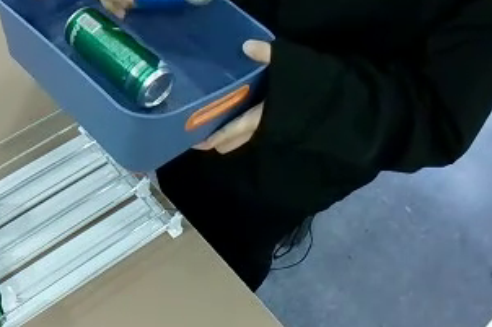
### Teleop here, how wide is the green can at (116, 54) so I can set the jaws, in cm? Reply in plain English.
Side to side, the width of the green can at (116, 54) is about 5.1 cm.

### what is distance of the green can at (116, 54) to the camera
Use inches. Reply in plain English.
The green can at (116, 54) appears at a camera distance of 23.5 in.

